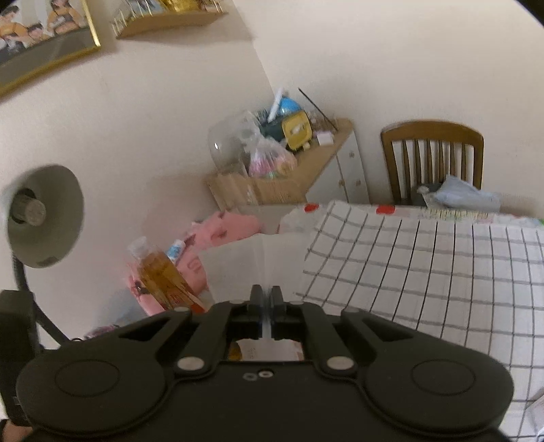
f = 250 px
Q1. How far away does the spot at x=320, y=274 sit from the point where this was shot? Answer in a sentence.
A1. It's 43.7 cm away.

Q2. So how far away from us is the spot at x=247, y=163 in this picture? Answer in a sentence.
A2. It's about 75.5 cm away.

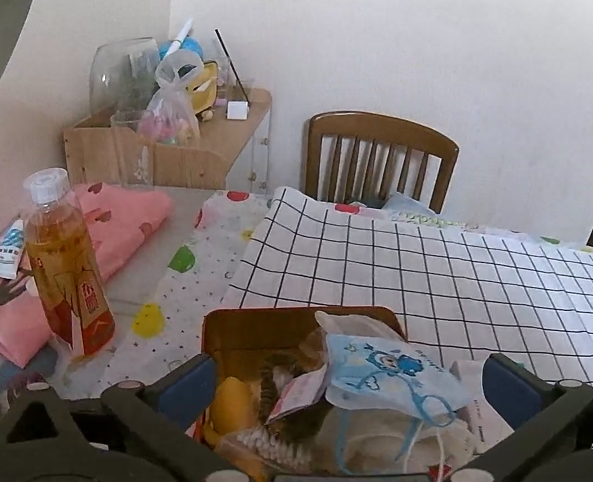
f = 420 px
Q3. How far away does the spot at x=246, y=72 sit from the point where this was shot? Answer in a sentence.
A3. It's 122.0 cm away.

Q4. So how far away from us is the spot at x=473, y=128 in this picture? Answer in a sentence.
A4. It's about 123.7 cm away.

